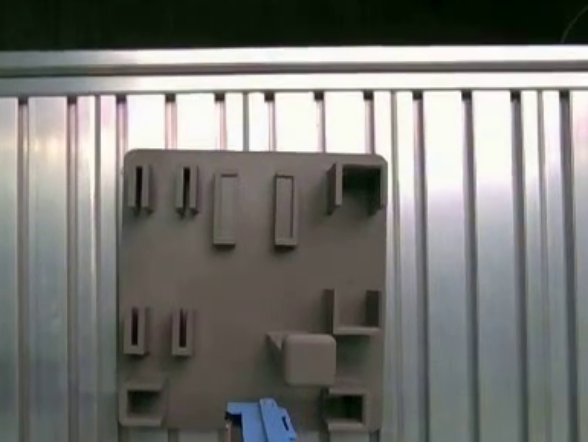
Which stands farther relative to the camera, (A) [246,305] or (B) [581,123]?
(B) [581,123]

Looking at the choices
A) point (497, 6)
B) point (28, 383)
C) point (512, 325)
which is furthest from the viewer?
point (497, 6)

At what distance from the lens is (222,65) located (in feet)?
1.623

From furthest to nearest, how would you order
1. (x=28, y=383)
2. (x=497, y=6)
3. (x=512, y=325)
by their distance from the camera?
(x=497, y=6) > (x=512, y=325) > (x=28, y=383)

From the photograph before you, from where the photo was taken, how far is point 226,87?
0.492 meters

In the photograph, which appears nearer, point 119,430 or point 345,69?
point 119,430

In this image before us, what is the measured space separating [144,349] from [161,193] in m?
0.120

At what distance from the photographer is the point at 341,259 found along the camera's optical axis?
47.7cm

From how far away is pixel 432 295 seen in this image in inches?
19.34

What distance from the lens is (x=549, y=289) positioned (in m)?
0.502

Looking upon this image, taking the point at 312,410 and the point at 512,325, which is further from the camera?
the point at 512,325

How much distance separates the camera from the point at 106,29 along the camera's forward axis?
132.6 centimetres

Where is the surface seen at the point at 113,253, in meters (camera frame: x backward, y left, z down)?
(-0.469, 0.143, 0.025)

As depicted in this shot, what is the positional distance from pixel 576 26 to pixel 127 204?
4.231 ft

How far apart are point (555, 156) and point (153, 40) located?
3.367ft

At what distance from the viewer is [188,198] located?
46.1cm

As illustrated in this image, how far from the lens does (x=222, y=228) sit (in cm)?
46.2

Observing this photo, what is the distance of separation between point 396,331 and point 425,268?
0.055 meters

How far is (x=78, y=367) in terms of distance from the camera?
0.455 metres

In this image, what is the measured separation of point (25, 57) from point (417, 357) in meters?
0.395

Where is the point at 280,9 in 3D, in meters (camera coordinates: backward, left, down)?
(-1.368, 0.034, -0.457)

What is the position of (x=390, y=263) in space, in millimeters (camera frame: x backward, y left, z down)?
(-491, -76, 35)

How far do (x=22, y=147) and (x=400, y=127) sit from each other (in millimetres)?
305
